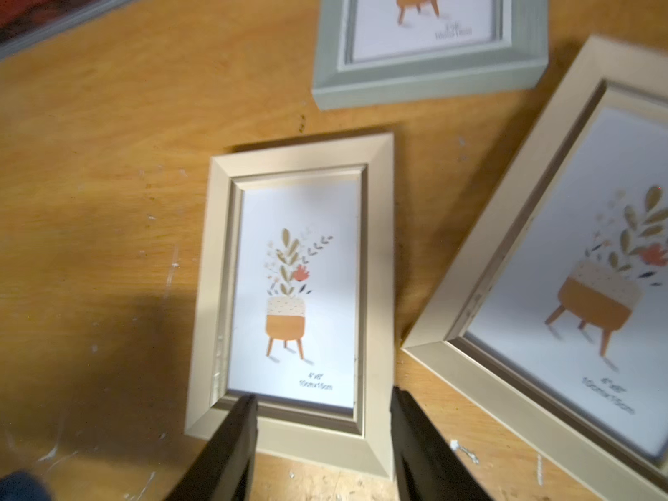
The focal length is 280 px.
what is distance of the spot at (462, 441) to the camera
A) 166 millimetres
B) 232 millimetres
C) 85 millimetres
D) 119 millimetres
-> A
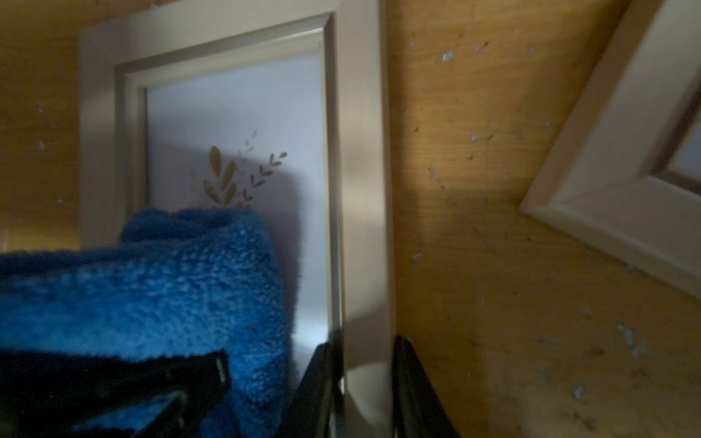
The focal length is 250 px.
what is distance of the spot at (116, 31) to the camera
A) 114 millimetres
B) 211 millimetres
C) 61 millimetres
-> A
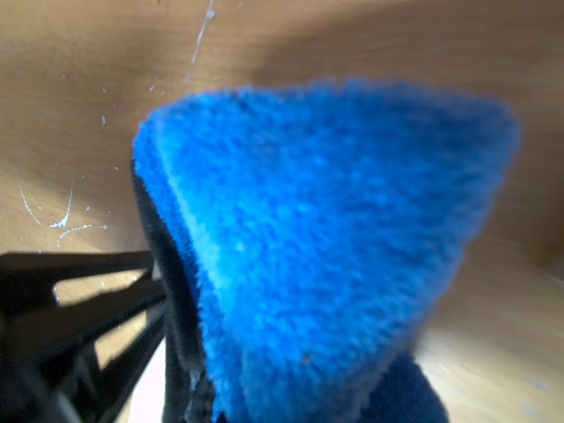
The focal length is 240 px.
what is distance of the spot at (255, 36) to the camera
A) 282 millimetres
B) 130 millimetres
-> B
